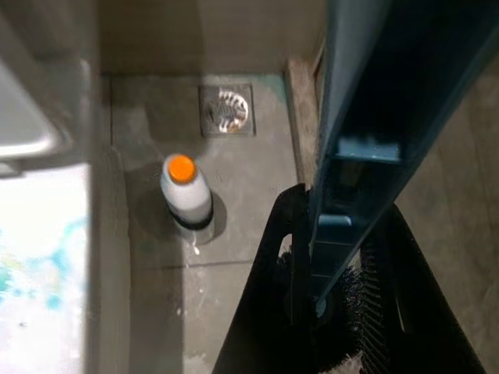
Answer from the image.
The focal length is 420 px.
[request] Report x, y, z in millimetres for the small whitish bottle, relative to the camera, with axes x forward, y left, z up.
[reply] (506, 126, 34)
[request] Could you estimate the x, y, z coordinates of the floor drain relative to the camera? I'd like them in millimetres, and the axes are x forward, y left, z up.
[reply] (766, 116, 208)
